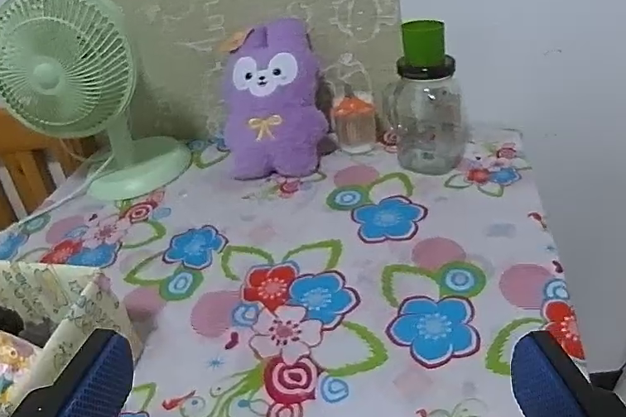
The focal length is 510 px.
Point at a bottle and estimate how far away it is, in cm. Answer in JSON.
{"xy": [423, 105], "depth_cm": 59.9}
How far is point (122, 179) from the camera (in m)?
0.705
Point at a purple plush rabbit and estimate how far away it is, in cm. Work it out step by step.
Location: (276, 127)
Edge pixels: (225, 100), (315, 96)
Apparent size = √((315 - 225)² + (100 - 96)²) = 90 px
Real size ≈ 12.2 cm
Depth = focal length · real size / apparent size = 510 · 12.2 / 90 = 69.1 cm
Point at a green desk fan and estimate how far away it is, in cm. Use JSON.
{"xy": [60, 56], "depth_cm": 54.3}
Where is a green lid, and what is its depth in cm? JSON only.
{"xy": [423, 38], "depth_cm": 56.2}
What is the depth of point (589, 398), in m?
0.081
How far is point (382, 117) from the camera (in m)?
0.749
